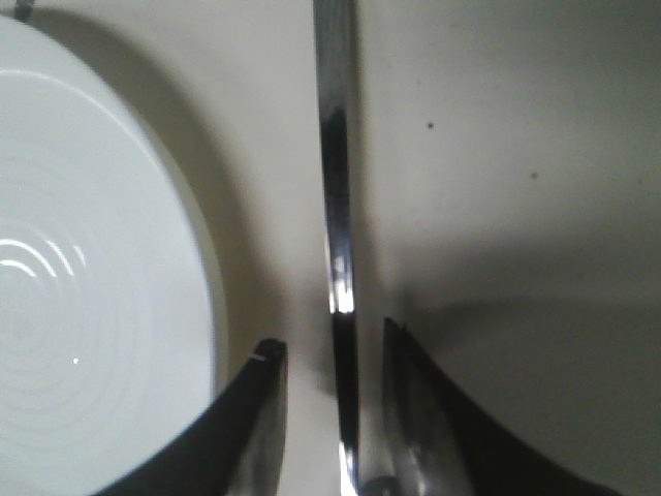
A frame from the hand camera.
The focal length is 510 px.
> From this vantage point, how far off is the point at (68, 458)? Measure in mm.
174mm or so.
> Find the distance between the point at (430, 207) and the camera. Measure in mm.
125mm.
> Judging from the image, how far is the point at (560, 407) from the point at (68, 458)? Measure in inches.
Around 6.2in.
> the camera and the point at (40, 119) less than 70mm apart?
No
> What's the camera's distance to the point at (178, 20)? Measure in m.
It's about 0.142m away.
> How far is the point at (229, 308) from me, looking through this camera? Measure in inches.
Roughly 5.7in from the viewpoint.
